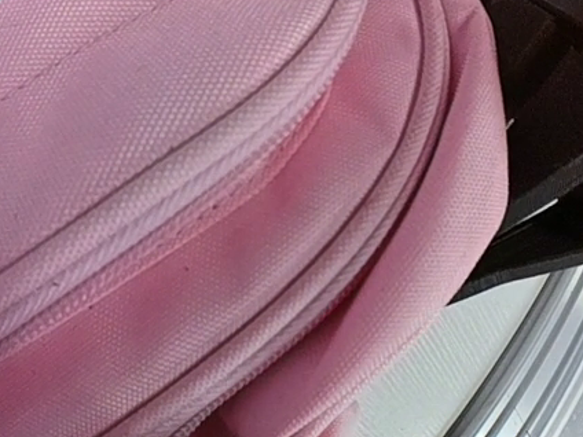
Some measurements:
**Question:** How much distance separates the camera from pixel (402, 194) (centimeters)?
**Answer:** 8.5 centimeters, roughly.

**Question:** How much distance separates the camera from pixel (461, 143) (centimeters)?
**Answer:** 8.0 centimeters, roughly.

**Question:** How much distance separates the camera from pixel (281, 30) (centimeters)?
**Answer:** 7.9 centimeters, roughly.

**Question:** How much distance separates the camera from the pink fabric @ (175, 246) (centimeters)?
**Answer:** 8.1 centimeters, roughly.

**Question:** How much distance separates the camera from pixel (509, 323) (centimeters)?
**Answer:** 29.0 centimeters, roughly.

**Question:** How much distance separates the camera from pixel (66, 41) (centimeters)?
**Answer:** 7.6 centimeters, roughly.

